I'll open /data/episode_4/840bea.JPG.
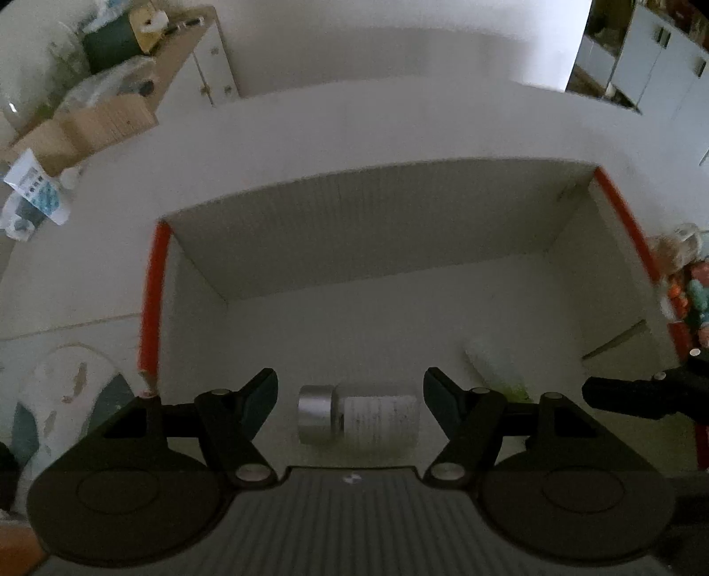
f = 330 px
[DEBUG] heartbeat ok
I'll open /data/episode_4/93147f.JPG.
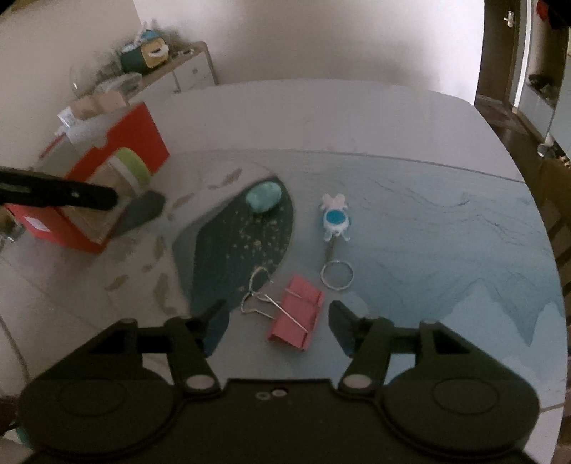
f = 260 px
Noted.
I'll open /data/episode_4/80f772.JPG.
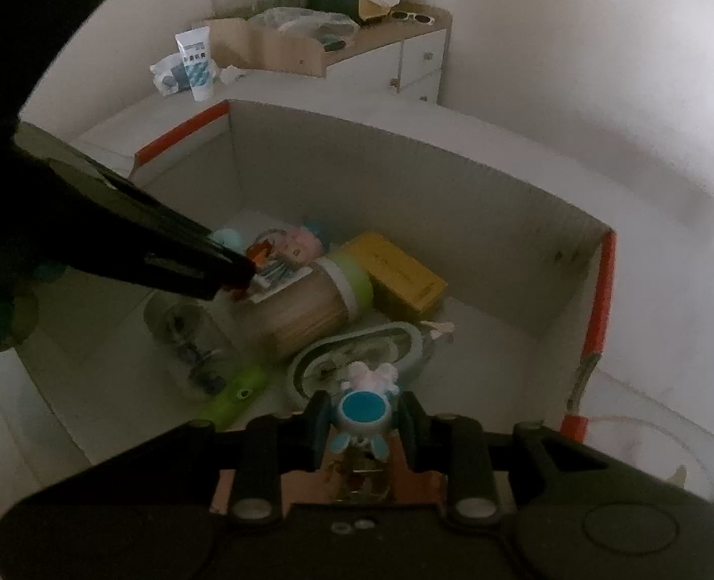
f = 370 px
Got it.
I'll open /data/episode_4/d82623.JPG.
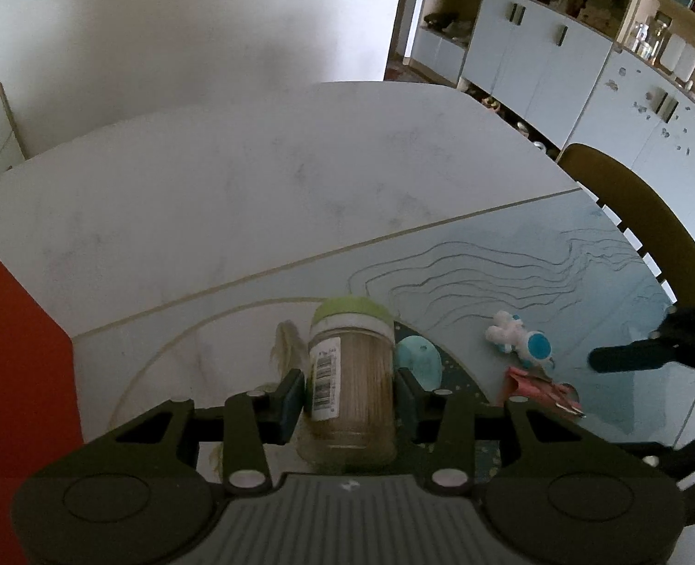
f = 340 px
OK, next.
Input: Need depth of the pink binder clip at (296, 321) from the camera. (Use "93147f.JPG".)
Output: The camera is 199 mm from the pink binder clip at (296, 321).
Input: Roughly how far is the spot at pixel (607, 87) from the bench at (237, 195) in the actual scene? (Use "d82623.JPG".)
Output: approx 1946 mm
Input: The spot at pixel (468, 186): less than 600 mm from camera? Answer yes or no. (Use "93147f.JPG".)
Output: yes
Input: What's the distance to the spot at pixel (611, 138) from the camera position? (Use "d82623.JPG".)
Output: Around 1309 mm.
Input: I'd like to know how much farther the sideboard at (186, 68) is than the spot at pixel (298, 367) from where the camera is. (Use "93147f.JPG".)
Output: Something like 735 mm.
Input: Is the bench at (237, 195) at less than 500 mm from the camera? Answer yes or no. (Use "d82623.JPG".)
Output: yes
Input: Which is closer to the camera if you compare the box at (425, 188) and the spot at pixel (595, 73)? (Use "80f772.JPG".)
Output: The closer one is the box at (425, 188).
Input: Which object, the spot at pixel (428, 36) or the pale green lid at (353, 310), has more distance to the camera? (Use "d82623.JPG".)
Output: The spot at pixel (428, 36) is further.
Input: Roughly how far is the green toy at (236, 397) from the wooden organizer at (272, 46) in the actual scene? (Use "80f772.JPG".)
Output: The distance is about 608 mm.
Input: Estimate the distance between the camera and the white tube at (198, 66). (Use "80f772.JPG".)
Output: Close to 471 mm.
